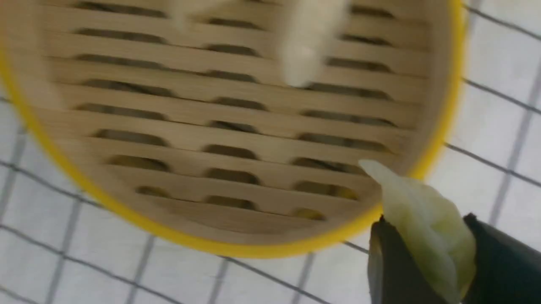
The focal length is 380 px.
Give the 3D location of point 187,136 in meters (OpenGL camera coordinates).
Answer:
(-0.047, 0.011, -0.214)

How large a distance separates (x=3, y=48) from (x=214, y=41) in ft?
0.357

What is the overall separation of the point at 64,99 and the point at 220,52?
88mm

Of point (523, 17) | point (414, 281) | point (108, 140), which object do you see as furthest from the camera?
point (523, 17)

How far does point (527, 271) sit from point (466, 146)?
162 mm

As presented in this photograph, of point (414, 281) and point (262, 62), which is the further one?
point (262, 62)

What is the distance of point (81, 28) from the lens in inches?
8.28

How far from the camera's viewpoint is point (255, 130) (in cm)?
21.6

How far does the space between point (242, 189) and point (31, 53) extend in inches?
5.30

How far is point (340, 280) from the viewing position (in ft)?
0.805

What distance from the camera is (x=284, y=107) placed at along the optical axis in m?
0.213

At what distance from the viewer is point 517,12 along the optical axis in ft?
0.769

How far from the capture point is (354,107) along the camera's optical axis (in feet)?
0.685

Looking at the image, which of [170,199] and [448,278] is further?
[170,199]

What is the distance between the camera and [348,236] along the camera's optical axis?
18.9 cm

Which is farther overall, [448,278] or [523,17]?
[523,17]

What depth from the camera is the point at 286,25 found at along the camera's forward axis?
0.209 meters

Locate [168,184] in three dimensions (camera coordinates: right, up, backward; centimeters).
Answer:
(-5.7, -1.6, -21.1)

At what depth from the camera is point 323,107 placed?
0.691 ft

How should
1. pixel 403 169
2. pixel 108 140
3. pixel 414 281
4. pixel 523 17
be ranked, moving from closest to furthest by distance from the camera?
pixel 414 281
pixel 403 169
pixel 108 140
pixel 523 17

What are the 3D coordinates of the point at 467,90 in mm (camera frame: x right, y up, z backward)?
(121, 40, -238)

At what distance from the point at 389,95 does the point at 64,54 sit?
0.584 ft

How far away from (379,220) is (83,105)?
17.2cm
